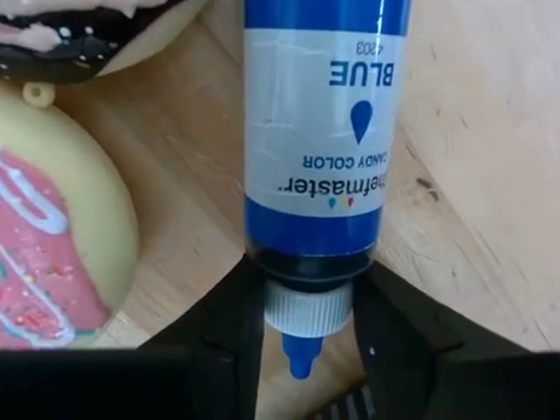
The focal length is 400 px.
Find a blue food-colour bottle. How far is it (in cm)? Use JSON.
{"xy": [325, 118], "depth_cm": 8.0}
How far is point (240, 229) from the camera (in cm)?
12.3
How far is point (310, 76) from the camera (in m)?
0.08
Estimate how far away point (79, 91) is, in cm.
10.4
